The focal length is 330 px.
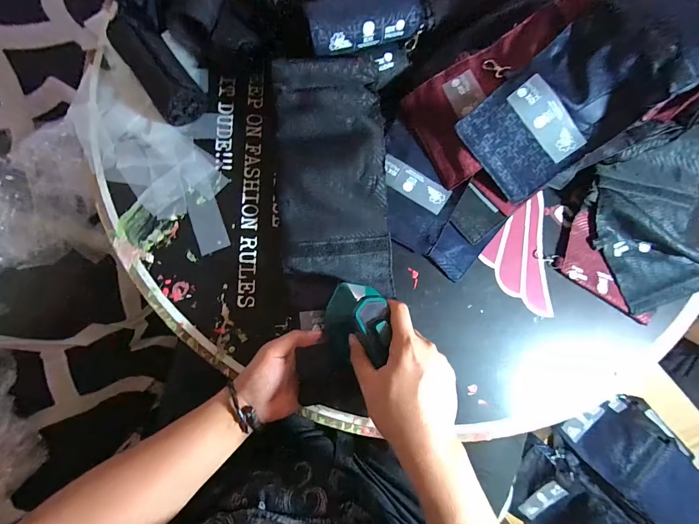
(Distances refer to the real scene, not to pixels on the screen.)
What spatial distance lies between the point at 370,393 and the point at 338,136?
0.312 meters

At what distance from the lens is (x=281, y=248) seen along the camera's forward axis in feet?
1.436

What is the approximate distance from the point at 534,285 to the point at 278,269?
34.8cm

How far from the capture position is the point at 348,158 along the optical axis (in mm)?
433

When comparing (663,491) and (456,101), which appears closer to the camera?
(456,101)

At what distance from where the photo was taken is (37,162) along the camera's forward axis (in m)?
0.588

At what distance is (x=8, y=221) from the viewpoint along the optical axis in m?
0.585

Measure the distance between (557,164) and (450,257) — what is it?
174 millimetres

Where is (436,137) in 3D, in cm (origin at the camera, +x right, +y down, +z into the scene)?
(11.8, -16.9, 45.5)

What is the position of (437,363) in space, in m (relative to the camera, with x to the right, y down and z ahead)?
(0.086, 0.100, 0.329)

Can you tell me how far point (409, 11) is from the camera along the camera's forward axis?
0.416 metres

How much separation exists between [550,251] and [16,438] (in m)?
0.964

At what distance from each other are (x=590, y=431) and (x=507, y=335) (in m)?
0.491

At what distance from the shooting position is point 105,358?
2.273 feet

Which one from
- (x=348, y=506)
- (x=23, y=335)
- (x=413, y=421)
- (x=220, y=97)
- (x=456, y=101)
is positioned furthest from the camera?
(x=23, y=335)

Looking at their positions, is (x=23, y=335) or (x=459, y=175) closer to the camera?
(x=459, y=175)

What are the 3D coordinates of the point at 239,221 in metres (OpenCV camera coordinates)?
(-0.148, -0.055, 0.451)

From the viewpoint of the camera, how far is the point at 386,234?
1.432 feet

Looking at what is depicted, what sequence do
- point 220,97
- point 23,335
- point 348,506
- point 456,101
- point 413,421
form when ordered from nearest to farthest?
1. point 413,421
2. point 348,506
3. point 456,101
4. point 220,97
5. point 23,335

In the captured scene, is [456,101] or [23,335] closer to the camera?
[456,101]

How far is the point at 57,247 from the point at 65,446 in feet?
1.279

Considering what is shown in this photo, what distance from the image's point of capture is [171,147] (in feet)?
1.504

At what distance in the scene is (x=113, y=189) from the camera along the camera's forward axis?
0.449 meters
